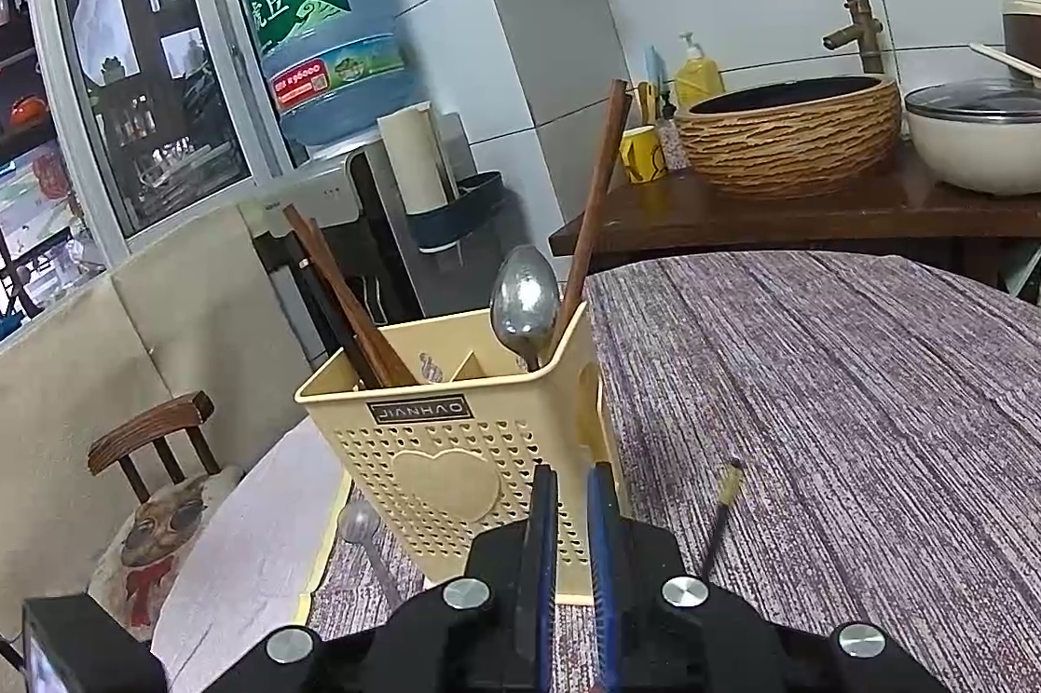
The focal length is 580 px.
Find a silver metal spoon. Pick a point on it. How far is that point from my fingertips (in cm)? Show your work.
Where the fingertips would meet: at (573, 492), depth ≈ 12.9 cm
Silver metal spoon: at (523, 298), depth ≈ 27.7 cm
Forward = object depth - fingertip depth = 27.7 - 12.9 = 14.8 cm
Right of the fingertips ≈ -2.3 cm
Down from the fingertips ≈ -5.4 cm
Straight-line distance = sqrt(forward^2 + right^2 + down^2) = sqrt(14.8^2 + (-2.3)^2 + (-5.4)^2) = 15.9 cm
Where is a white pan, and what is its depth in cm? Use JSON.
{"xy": [994, 138], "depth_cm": 52.1}
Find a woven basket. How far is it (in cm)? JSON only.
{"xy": [751, 142], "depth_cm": 74.2}
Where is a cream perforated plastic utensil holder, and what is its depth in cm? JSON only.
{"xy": [445, 454], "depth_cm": 25.1}
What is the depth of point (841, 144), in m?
0.700
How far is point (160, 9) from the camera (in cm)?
82.8
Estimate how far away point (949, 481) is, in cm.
27.7
